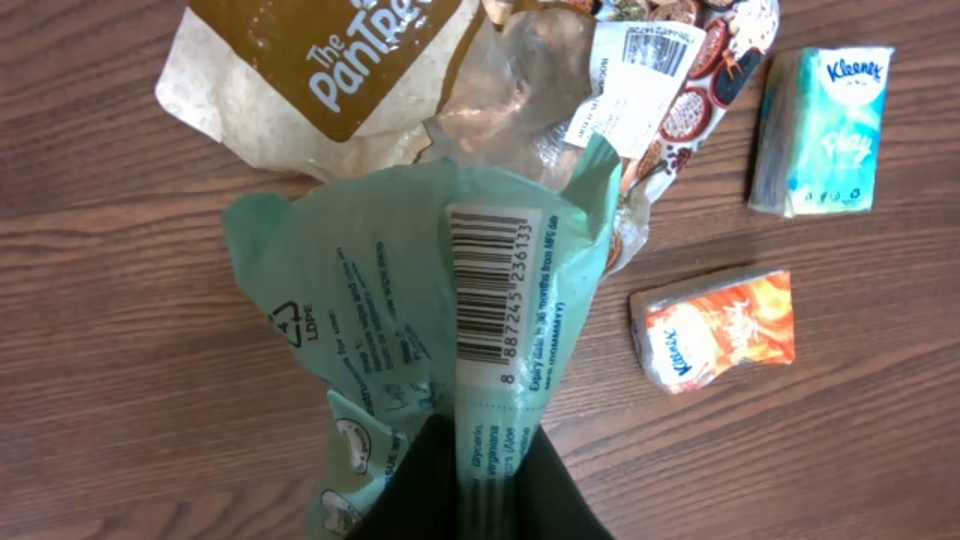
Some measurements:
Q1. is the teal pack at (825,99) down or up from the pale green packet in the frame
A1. up

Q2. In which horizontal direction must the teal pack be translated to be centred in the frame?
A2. left

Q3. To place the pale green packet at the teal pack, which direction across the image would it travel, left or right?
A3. right

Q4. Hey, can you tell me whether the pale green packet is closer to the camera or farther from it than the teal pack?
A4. closer

